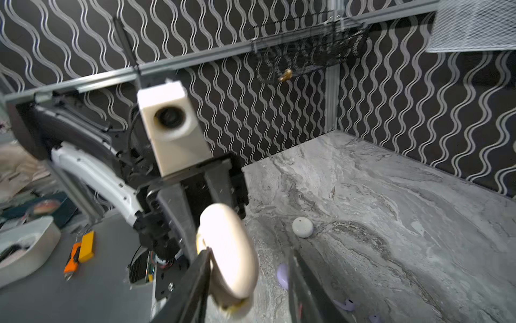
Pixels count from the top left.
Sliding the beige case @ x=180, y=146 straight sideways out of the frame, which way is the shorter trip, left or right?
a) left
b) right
a) left

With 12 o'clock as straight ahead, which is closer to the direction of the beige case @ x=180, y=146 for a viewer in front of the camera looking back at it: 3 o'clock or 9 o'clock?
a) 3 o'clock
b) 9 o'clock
a) 3 o'clock

